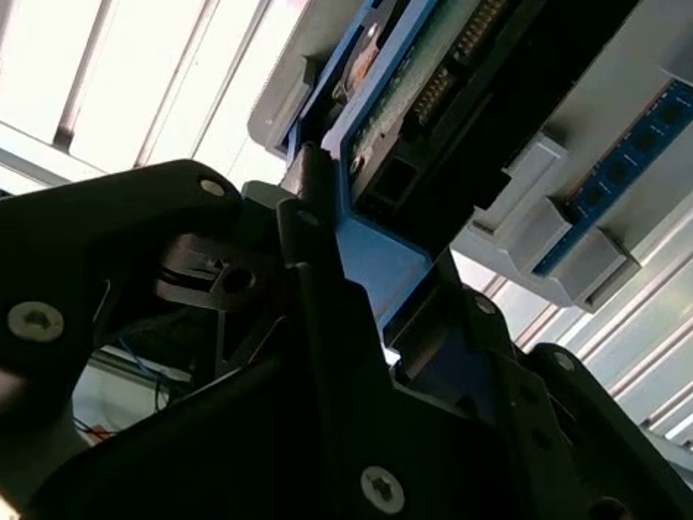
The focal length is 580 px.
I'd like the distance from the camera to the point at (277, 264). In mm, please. 104 millimetres
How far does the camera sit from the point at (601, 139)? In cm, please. 27.9 centimetres
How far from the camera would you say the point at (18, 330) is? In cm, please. 6.4 centimetres
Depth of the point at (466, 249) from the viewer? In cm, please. 30.8 centimetres
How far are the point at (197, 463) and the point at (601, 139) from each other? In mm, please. 267 millimetres
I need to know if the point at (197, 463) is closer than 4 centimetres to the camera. No
